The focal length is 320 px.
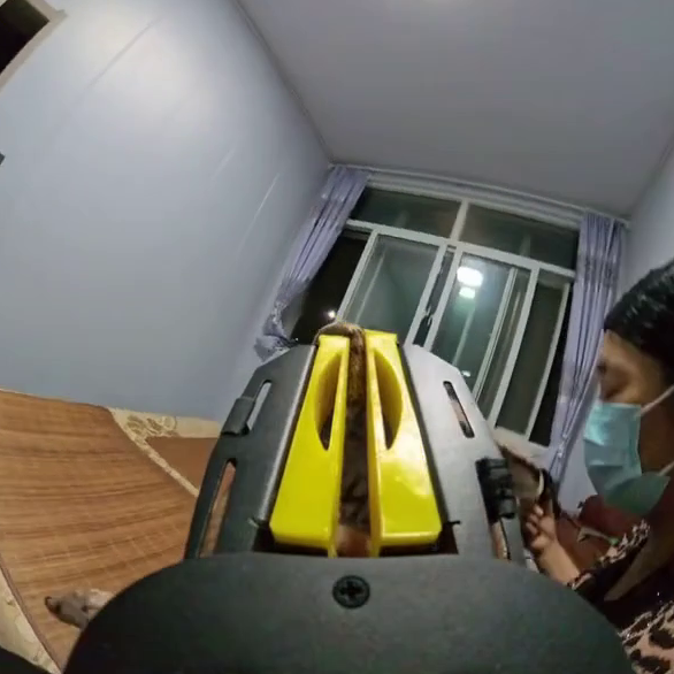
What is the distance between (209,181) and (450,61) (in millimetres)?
2077

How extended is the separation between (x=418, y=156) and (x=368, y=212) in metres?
0.84

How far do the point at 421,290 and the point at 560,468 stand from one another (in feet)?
6.84

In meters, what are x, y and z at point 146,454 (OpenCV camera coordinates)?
(-0.970, 0.591, 1.422)

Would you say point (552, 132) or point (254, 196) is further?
point (254, 196)

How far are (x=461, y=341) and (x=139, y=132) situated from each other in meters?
3.11

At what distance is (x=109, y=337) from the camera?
80.95 inches

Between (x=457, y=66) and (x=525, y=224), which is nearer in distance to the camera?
(x=457, y=66)

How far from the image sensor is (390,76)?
83.04 inches

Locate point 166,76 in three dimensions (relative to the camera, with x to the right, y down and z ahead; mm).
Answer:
(-1206, -1793, 1630)

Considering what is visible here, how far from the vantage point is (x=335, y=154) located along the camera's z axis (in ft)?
11.62

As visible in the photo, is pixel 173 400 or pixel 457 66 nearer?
pixel 457 66

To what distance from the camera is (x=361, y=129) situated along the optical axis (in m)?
2.92

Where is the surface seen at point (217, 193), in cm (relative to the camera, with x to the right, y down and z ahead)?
(-101.7, -120.5, 249.3)

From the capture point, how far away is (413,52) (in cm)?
178.8

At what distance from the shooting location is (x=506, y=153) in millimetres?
2394

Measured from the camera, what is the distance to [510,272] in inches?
111.91

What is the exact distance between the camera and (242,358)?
3443 mm

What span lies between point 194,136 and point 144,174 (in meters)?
0.51

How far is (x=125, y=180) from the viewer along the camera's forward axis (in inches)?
69.63

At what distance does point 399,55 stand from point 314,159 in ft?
5.56
